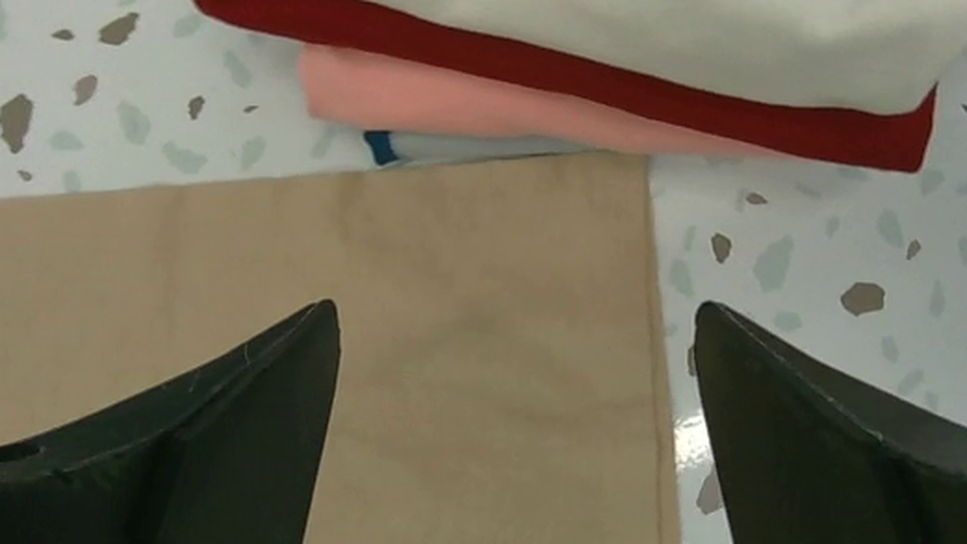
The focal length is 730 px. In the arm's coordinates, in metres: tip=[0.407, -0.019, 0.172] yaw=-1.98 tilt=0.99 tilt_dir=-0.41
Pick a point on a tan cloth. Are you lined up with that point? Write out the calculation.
Tan cloth: at (492, 524)
Spot straight below the gripper: (517, 318)
Offset right in the image ≈ -0.010 m
Offset up in the image ≈ -0.085 m
Image right, in the arm's axes = (cos(yaw), sin(yaw)) = (cos(-1.98), sin(-1.98)) = (-0.398, -0.917)
Image up, in the arm's axes = (-sin(yaw), cos(yaw)) = (0.917, -0.398)
Move = offset right × image right + offset up × image up = -0.010 × (-0.398, -0.917) + (-0.085) × (0.917, -0.398) = (-0.074, 0.043) m
Target = tip + move = (0.407, -0.019) + (-0.074, 0.043) = (0.333, 0.024) m
Length of the move = √((-0.074)² + 0.043²) = 0.086 m
Lined up (within 0.02 m)? 0.086 ≥ 0.02, so no
